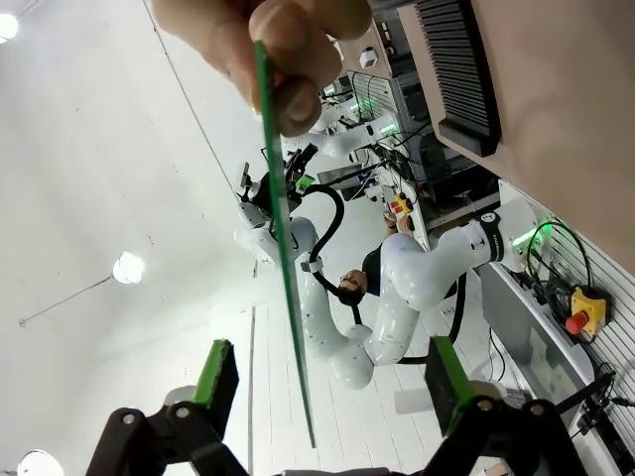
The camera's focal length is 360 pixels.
Prompt: What's the distance to point (154, 288) from the camera position (metres)? A rough figure will do.
Response: 5.2

Prompt: Do you think point (472, 353) or point (467, 45) is closer to the camera?
Response: point (467, 45)

Prompt: Judge whether point (127, 45) lies more than 2 metres away from the camera. Reply YES or NO.
Response: YES

